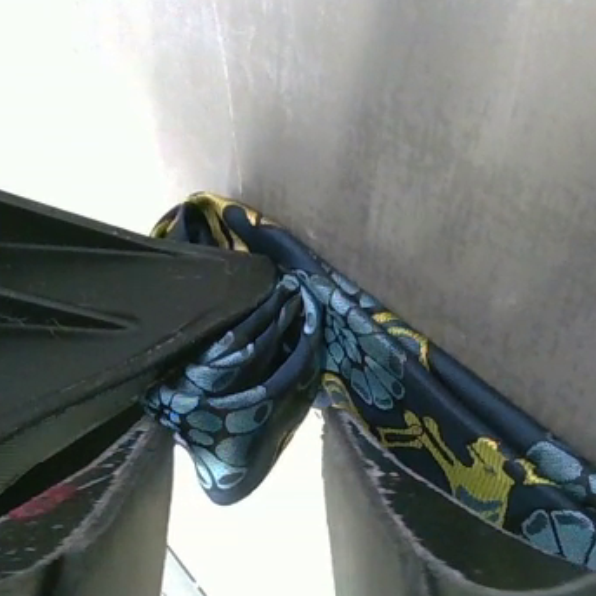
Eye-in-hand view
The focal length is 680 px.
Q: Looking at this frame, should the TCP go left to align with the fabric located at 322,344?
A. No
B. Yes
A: A
